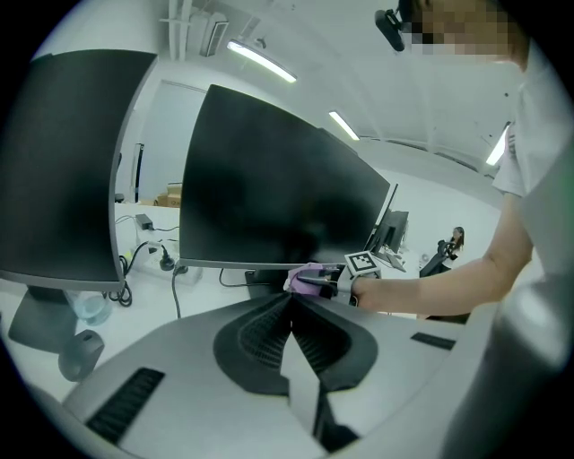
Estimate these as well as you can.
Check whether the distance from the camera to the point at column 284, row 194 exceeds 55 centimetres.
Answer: No.
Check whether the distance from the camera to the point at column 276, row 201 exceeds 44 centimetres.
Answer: No.
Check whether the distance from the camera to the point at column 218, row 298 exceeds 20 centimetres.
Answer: Yes.
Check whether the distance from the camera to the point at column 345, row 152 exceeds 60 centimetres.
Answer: No.
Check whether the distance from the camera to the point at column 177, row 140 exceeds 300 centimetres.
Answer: No.
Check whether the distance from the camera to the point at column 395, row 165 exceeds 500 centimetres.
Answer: No.
